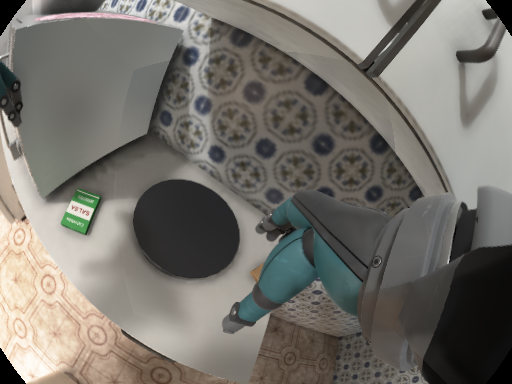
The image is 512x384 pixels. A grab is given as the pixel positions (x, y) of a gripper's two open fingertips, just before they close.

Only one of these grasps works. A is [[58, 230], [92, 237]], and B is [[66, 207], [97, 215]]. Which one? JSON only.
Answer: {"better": "B", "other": "slips"}

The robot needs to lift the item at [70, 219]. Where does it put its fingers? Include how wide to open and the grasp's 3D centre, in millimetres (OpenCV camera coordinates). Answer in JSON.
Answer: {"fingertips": [[66, 204], [97, 216]], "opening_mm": 90, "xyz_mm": [-382, 41, 261]}

